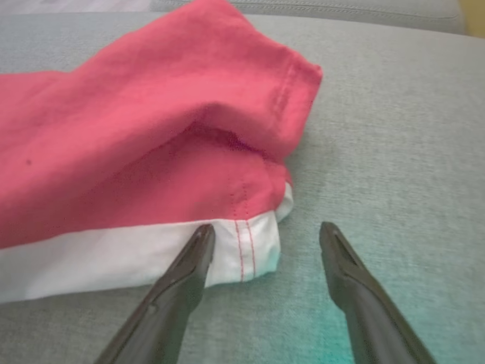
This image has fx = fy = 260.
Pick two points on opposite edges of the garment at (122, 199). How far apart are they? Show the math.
Physical size: about 10.0 cm
Endpoints: (110, 45), (130, 286)
Size in the image = sqrt((130 - 110)^2 + (286 - 45)^2) = 242 px
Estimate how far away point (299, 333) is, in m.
0.107
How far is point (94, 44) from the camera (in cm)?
21.8
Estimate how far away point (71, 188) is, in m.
0.084
